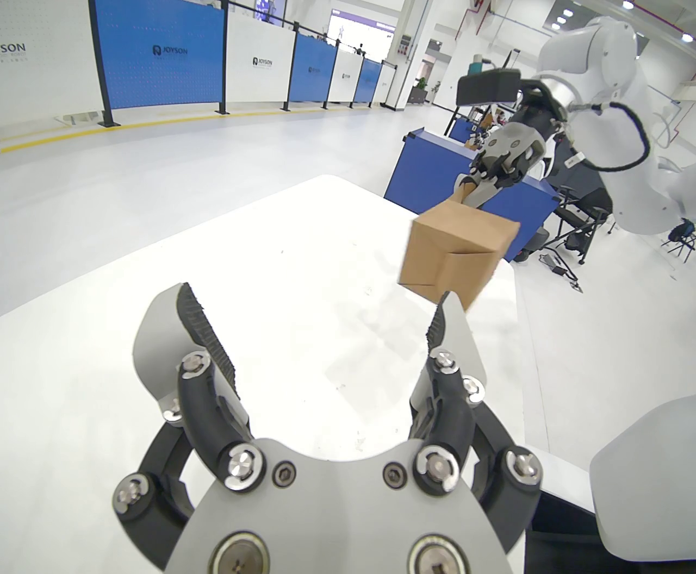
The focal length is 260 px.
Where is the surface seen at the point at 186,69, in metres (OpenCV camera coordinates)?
(-1.632, -2.427, 2.636)

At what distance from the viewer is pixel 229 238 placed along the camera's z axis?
1.484 feet

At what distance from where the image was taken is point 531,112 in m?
0.31

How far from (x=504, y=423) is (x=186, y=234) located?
21.81 inches

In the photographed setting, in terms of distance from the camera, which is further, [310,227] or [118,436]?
[310,227]

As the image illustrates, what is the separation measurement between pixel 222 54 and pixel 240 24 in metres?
0.43

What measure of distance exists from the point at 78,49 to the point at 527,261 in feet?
14.17

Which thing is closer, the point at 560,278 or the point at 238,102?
the point at 560,278

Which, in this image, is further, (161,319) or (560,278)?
(560,278)

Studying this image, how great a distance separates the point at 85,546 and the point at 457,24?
850.2cm

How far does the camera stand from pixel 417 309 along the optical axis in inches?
17.88

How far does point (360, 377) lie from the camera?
32.8cm

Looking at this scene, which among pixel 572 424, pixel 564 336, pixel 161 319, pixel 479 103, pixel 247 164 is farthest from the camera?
pixel 247 164

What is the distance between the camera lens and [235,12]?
8.892 feet

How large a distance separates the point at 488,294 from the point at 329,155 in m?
3.18

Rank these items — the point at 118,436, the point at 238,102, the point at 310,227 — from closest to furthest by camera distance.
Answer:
1. the point at 118,436
2. the point at 310,227
3. the point at 238,102

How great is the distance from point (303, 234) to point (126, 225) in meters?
1.43

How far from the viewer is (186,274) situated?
0.37 metres

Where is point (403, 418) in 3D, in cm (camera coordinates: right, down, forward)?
(7.7, 14.6, 30.3)

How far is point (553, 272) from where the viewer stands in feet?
8.19

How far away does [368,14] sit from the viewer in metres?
5.22

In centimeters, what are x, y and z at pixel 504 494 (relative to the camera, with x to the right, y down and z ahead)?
(4.4, 5.3, 6.4)

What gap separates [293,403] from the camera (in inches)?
11.13
